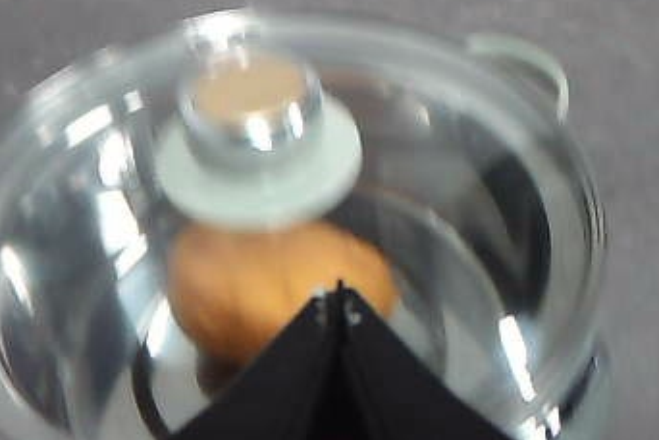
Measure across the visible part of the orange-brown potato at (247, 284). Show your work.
Actual span ≈ 9.0 cm
Edges: (174, 310), (369, 243)
Span in pixels = √((369 - 174)² + (310 - 243)²) = 206 px
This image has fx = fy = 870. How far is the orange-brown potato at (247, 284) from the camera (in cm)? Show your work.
Distance = focal length × actual span / span in pixels = 870 × 9.0 / 206 = 38.0 cm
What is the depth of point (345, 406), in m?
0.109
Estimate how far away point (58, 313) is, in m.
0.351
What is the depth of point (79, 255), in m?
0.370
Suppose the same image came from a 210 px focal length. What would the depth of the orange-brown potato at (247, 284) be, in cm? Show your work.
Distance = focal length × actual span / span in pixels = 210 × 9.0 / 206 = 9.2 cm
